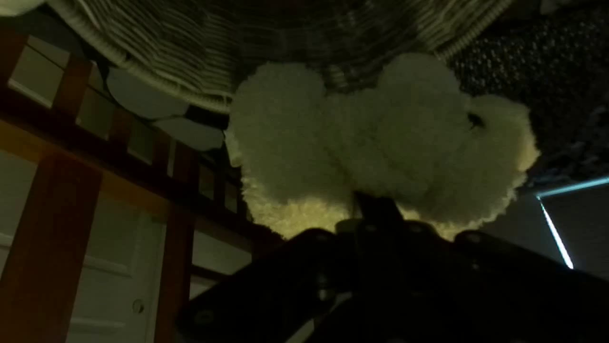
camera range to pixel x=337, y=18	0.315 meters
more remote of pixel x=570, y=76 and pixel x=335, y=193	pixel x=570, y=76
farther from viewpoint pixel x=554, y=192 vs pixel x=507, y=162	pixel x=554, y=192
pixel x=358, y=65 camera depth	0.292 meters
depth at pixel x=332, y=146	0.158 meters
